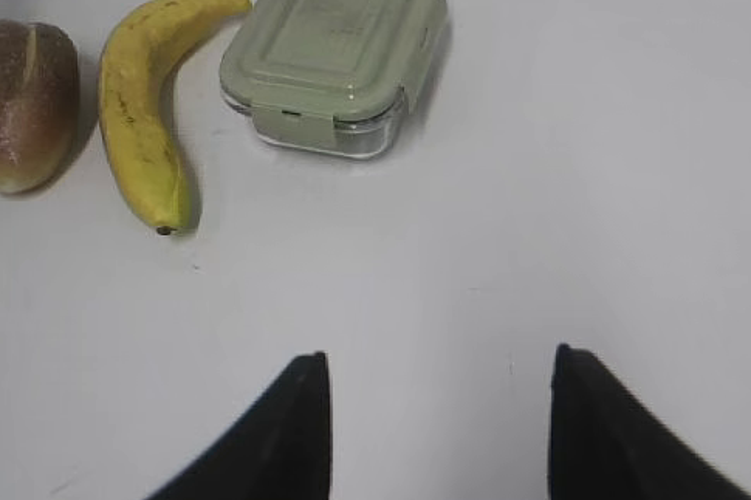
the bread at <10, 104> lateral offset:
left: 223mm
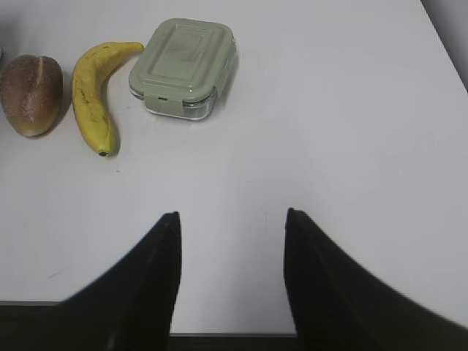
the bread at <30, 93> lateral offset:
left: 222mm
